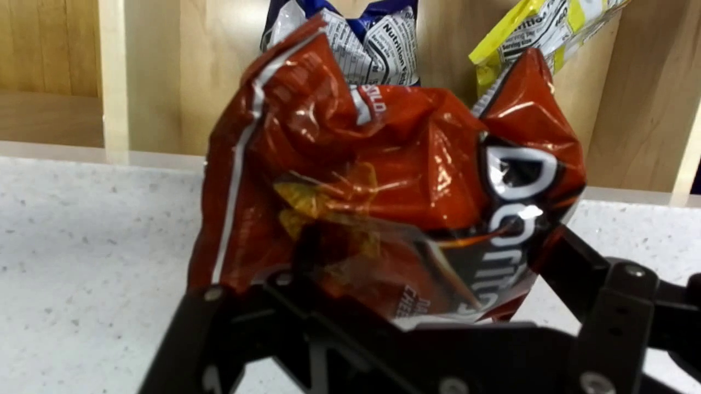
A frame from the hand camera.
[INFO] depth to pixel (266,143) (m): 0.12
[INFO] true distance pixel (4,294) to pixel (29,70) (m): 1.00
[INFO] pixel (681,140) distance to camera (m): 0.26
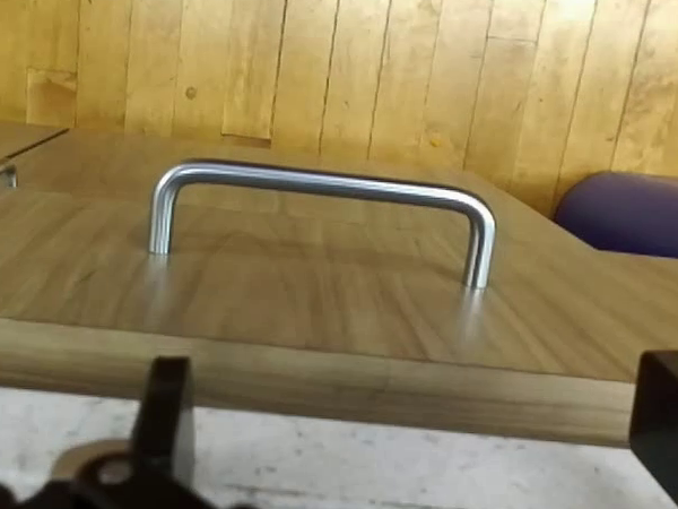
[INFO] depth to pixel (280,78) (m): 0.96
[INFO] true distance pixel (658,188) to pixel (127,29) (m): 0.59
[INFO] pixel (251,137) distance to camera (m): 0.97
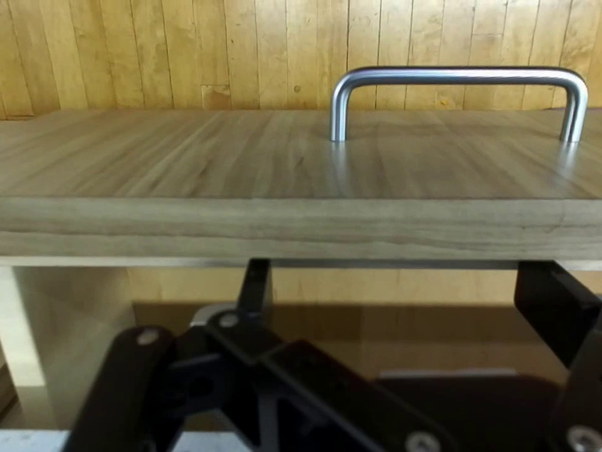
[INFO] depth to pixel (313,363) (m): 0.09
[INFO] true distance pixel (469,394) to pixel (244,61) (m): 0.88
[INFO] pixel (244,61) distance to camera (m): 0.88
